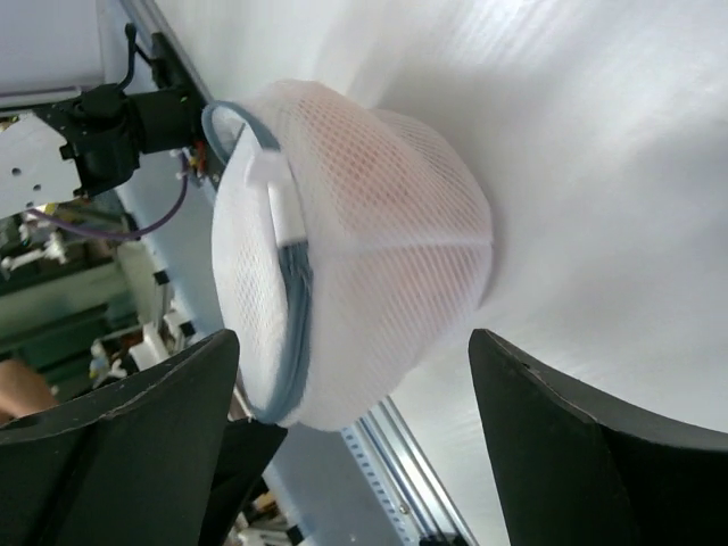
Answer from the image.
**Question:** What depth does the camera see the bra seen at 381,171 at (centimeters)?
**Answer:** I'd say 17.8 cm.

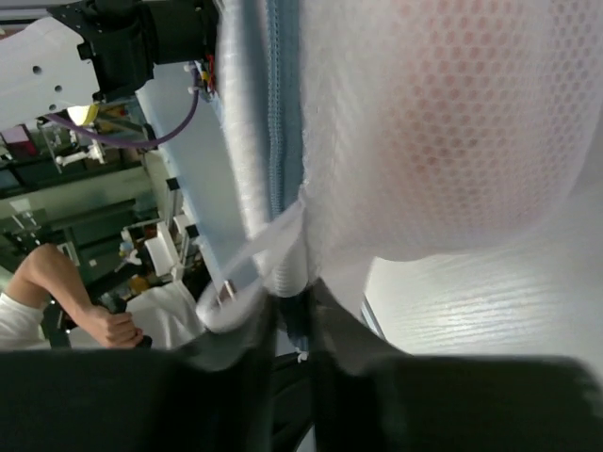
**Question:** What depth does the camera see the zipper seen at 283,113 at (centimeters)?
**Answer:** I'd say 10.3 cm.

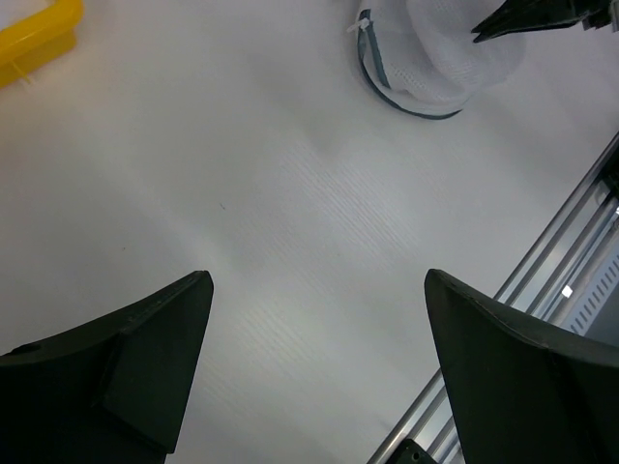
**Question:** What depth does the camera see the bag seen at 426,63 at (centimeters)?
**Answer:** I'd say 34.4 cm.

